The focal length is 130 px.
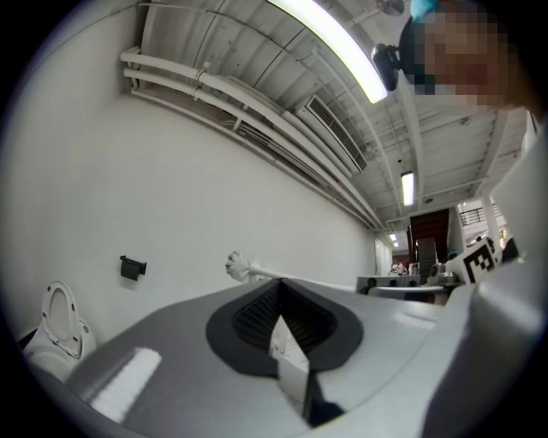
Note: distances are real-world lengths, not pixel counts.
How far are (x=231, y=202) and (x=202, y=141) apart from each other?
708mm

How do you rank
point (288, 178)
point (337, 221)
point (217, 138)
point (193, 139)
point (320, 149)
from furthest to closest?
point (337, 221) → point (288, 178) → point (320, 149) → point (217, 138) → point (193, 139)

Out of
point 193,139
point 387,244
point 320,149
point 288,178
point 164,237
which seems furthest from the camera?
point 387,244

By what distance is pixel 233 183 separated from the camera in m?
1.225

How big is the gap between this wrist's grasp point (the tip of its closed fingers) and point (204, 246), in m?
1.055

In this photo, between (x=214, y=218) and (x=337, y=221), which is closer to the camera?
(x=214, y=218)

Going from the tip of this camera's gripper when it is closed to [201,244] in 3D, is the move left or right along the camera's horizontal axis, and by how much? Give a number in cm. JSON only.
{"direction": "left", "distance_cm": 61.1}

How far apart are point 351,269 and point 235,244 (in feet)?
8.068

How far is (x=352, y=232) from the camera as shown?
8.855 ft

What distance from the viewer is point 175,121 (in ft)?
3.038

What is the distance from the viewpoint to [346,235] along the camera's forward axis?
8.082ft

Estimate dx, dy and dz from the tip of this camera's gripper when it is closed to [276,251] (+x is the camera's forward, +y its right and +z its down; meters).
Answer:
(1.268, 0.007, 0.313)

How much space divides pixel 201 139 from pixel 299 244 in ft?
5.349

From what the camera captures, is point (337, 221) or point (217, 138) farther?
point (337, 221)

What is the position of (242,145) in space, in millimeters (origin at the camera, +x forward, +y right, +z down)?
(1368, -384, -851)

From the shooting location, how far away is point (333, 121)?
1.114 meters

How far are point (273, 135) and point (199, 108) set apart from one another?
0.941m

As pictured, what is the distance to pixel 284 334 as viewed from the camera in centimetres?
90.5

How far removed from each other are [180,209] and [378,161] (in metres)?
2.581

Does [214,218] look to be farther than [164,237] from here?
Yes

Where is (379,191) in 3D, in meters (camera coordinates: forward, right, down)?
(2.256, 2.187, -0.574)

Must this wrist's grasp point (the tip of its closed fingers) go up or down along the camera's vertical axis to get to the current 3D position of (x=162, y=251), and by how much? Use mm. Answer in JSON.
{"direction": "down", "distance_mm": 197}

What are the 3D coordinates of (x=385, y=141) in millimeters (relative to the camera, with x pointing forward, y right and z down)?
(1268, 1481, -1038)

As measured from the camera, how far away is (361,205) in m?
2.441

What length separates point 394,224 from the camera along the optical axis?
3138 millimetres

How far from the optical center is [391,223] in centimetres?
312.1

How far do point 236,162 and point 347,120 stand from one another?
1.385 metres
